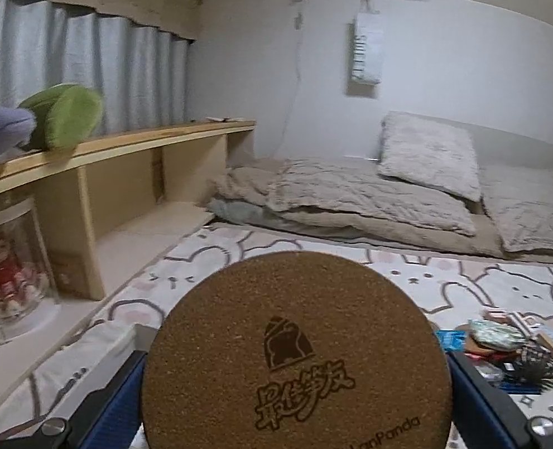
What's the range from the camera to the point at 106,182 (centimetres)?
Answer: Roughly 91.8 cm.
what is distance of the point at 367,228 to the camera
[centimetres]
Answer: Roughly 99.9 cm.
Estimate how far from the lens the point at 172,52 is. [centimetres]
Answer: Roughly 124.3 cm.
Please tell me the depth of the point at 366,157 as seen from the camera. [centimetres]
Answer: Roughly 139.4 cm.
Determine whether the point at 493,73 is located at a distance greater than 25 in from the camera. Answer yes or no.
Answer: Yes.
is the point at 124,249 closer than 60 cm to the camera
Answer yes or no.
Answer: No.
